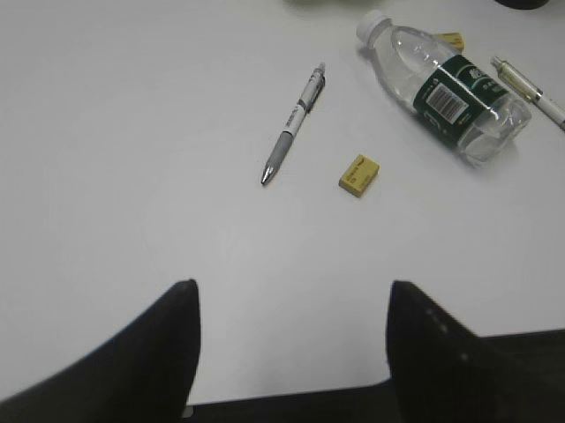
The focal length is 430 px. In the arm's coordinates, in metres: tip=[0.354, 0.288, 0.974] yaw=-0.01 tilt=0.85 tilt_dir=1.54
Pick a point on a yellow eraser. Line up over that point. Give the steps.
Yellow eraser: pixel (359, 174)
Where the gripper would land: (277, 378)
Gap right in the picture: about 0.066 m
Gap up in the picture: about 0.160 m
Picture right, in the arm's axes = (cos(yaw), sin(yaw)) = (cos(-0.01), sin(-0.01)) = (1.000, -0.010)
Picture up, in the arm's axes = (-sin(yaw), cos(yaw)) = (0.010, 1.000)
Move = gap right * picture right + gap up * picture up = 0.066 * (1.000, -0.010) + 0.160 * (0.010, 1.000) = (0.068, 0.159) m
Goal = tip + move = (0.354, 0.288) + (0.068, 0.159) = (0.422, 0.447) m
Distance to move = sqrt(0.068^2 + 0.159^2) = 0.173 m
Lined up before moving (within 0.02 m)? 0.173 >= 0.02, so no
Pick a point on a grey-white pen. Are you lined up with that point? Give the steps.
Grey-white pen: pixel (295, 122)
Where the gripper would land: (277, 378)
Gap right in the picture: about 0.012 m
Gap up in the picture: about 0.215 m
Picture right, in the arm's axes = (cos(yaw), sin(yaw)) = (cos(-0.01), sin(-0.01)) = (1.000, -0.010)
Picture up, in the arm's axes = (-sin(yaw), cos(yaw)) = (0.010, 1.000)
Move = gap right * picture right + gap up * picture up = 0.012 * (1.000, -0.010) + 0.215 * (0.010, 1.000) = (0.014, 0.215) m
Goal = tip + move = (0.354, 0.288) + (0.014, 0.215) = (0.368, 0.503) m
Distance to move = sqrt(0.014^2 + 0.215^2) = 0.215 m
Lined up (within 0.02 m)? 0.215 >= 0.02, so no
